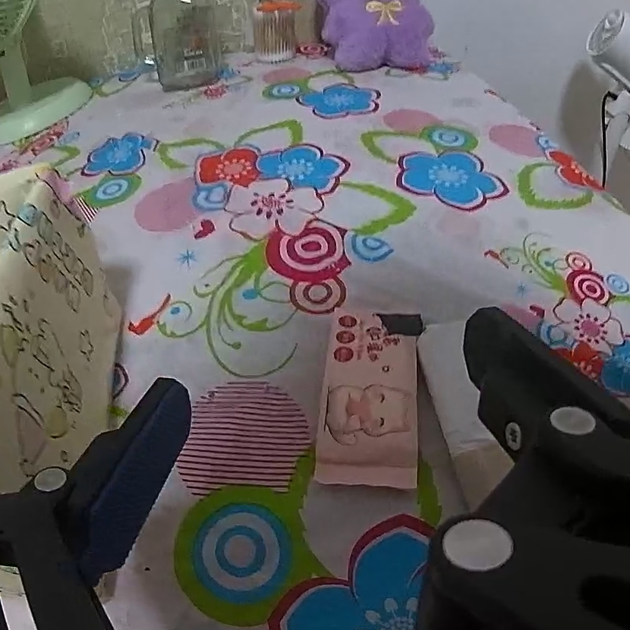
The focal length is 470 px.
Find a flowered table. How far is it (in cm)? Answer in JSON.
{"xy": [433, 211], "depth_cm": 30.5}
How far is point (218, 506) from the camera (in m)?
0.157
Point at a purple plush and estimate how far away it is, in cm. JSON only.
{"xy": [376, 2], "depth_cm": 49.6}
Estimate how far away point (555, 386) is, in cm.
7.5
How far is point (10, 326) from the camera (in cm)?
11.1
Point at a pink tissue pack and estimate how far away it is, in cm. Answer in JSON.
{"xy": [368, 401], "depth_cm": 18.6}
